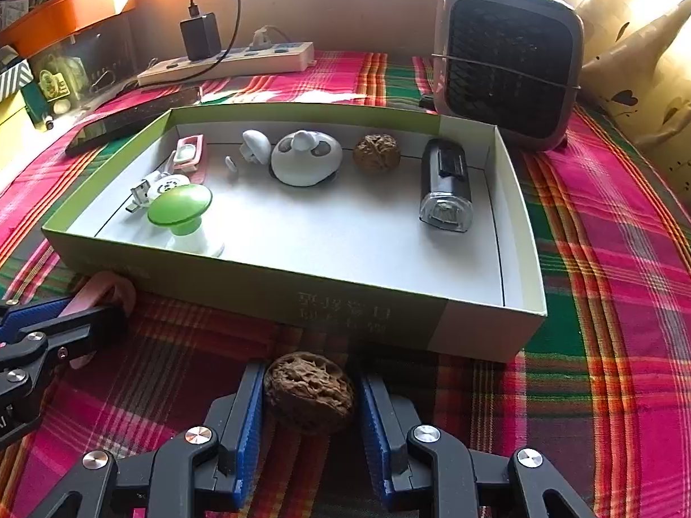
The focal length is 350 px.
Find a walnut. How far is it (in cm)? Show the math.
Position in the image: (308, 391)
Endpoints: (265, 391), (354, 395)
Size in the image = sqrt((354 - 265)^2 + (395 - 391)^2) = 89 px
Actual size ≈ 2.7 cm
Distance = focal length * actual size / size in the image = 350 * 2.7 / 89 = 10.6 cm
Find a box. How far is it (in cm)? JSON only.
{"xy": [367, 298], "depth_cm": 11.4}
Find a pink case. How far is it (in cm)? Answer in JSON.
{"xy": [101, 292], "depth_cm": 13.8}
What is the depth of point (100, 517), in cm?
4.8
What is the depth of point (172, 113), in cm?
23.9
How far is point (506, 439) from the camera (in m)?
0.10
